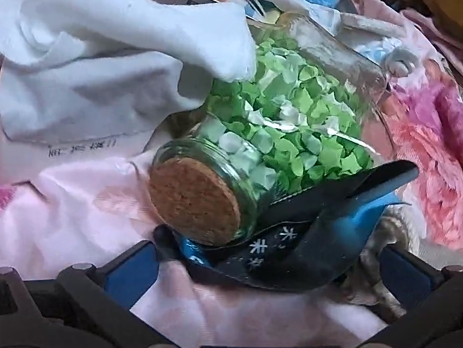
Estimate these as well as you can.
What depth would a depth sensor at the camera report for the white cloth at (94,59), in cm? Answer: 11.8 cm
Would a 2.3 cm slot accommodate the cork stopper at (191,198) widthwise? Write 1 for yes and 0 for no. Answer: 0
